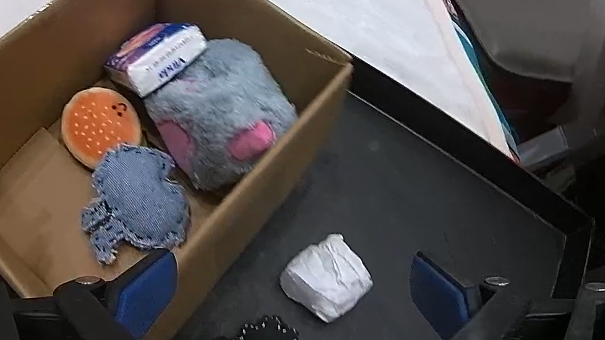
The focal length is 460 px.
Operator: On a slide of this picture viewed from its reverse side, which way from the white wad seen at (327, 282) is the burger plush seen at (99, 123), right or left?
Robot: Right.
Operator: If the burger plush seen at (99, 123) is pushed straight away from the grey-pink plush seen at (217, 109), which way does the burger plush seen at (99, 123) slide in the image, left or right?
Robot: Left.
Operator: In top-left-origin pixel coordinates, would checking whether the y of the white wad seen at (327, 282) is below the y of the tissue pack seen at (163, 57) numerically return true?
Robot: No.
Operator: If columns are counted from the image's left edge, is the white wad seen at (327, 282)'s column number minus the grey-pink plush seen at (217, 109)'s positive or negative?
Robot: Positive.
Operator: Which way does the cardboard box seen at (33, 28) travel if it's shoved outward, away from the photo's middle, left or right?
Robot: Left.
